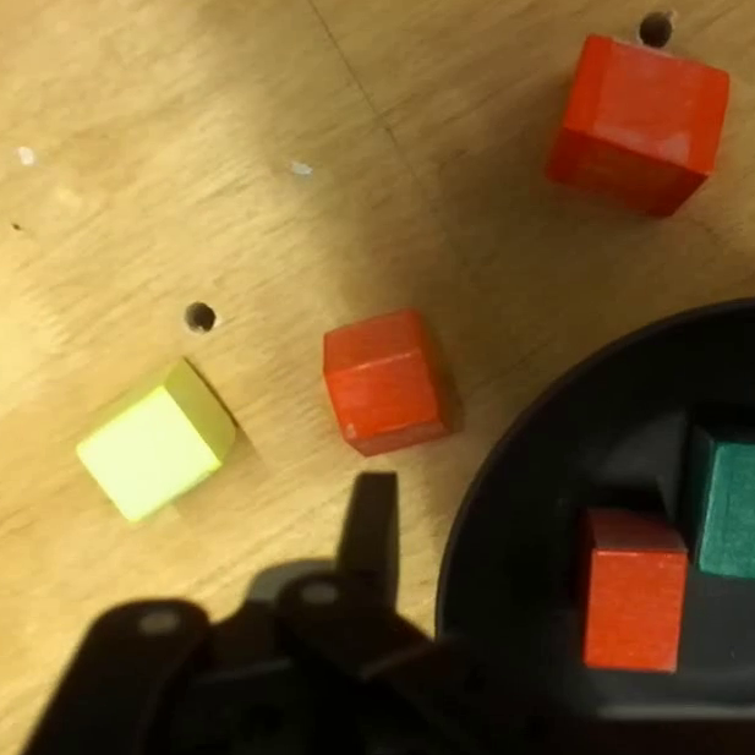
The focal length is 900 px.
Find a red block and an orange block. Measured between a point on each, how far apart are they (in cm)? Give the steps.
Red block: pixel (635, 147), depth ≈ 22.7 cm
Orange block: pixel (379, 367), depth ≈ 24.4 cm
Offset across the image ≈ 8.6 cm
Depth offset = 24.4 - 22.7 = 1.7 cm
Straight-line distance = sqrt(offset across the image^2 + depth offset^2) = sqrt(8.6^2 + 1.7^2) = 8.8 cm
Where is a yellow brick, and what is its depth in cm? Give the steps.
Pixel: (157, 447)
Edge pixels: (100, 484), (218, 400)
Size in pixels = sqrt((218 - 100)^2 + (484 - 400)^2) = 145 px
True size ≈ 4.2 cm
Depth = focal length * true size / size in pixels = 900 * 4.2 / 145 = 26.1 cm
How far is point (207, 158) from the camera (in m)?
0.267
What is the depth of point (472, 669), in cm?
9.3
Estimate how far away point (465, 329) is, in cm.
27.7
